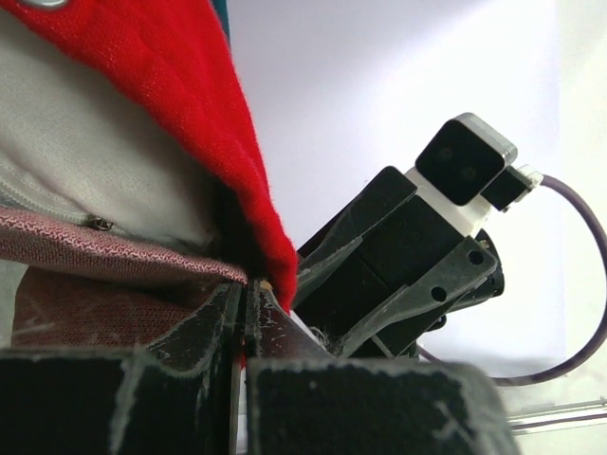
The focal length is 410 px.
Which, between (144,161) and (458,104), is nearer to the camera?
(144,161)

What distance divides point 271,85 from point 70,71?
0.690 meters

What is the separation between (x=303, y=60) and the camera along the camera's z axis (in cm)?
77.4

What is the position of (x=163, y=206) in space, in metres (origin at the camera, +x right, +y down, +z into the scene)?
(-0.047, -0.007, 0.133)

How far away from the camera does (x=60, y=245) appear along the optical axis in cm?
10.8

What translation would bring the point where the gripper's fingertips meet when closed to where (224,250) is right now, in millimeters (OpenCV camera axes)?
(-9, -10, 2)

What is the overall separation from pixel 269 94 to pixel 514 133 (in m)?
0.496

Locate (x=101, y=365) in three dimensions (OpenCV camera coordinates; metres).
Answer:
(-0.017, 0.011, 0.032)

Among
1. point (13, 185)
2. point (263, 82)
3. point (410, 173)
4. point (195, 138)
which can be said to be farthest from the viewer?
point (263, 82)

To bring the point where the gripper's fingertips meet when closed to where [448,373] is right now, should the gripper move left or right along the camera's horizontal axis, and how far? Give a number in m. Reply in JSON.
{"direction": "right", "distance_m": 0.032}

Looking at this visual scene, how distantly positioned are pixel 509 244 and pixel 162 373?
0.953 meters

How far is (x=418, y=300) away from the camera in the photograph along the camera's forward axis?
0.212 metres

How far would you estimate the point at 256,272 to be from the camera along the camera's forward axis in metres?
0.148

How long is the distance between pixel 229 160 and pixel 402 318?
0.428 feet

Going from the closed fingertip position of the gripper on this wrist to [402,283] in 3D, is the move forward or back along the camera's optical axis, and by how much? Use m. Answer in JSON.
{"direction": "forward", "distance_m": 0.087}

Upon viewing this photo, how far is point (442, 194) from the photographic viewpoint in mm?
258

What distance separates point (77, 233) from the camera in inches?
4.38

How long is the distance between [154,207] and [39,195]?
0.111ft

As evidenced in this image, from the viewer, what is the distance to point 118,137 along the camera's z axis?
0.124m

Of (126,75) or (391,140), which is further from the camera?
(391,140)

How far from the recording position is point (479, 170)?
24.9 cm

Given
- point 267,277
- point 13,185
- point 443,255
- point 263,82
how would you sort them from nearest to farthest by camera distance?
point 13,185
point 267,277
point 443,255
point 263,82

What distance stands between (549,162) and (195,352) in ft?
3.175

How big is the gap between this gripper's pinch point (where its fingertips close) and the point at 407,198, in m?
0.130

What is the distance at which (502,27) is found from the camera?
832mm

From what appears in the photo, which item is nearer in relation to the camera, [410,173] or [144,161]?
[144,161]

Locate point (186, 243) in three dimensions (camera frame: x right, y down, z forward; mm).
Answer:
(-41, 5, 140)
